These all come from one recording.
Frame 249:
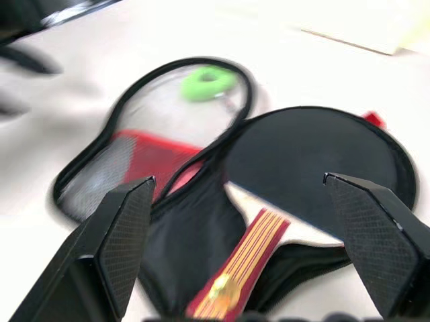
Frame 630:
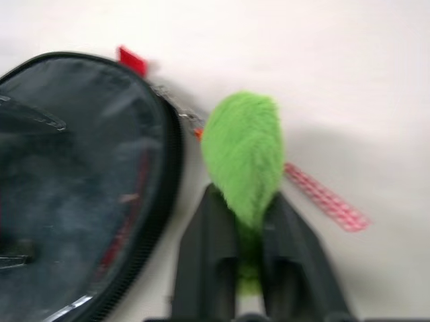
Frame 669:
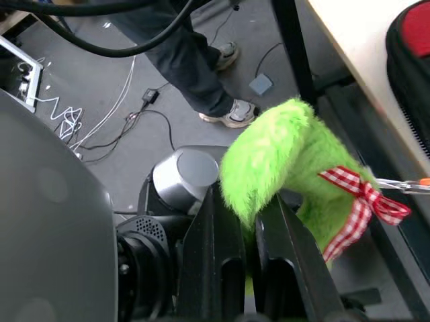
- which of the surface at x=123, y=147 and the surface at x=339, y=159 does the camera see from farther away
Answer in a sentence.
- Of the surface at x=123, y=147 and the surface at x=339, y=159, the camera is farther from the surface at x=123, y=147.
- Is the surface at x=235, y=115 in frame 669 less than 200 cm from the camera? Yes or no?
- Yes
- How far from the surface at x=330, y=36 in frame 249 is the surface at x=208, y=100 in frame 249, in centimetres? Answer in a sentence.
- The segment joining the surface at x=208, y=100 in frame 249 and the surface at x=330, y=36 in frame 249 has a length of 24.1 cm.
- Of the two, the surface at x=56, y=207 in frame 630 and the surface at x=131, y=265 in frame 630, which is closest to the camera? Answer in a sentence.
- Of the surface at x=56, y=207 in frame 630 and the surface at x=131, y=265 in frame 630, nearest the camera position is the surface at x=131, y=265 in frame 630.
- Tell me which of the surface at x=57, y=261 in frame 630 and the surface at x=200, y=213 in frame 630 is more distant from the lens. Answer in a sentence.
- For the surface at x=57, y=261 in frame 630 versus the surface at x=200, y=213 in frame 630, the deeper object is the surface at x=57, y=261 in frame 630.
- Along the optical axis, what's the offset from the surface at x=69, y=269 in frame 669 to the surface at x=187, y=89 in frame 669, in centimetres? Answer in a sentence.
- Along the viewing axis, the surface at x=187, y=89 in frame 669 lies beyond the surface at x=69, y=269 in frame 669 by 81.6 cm.
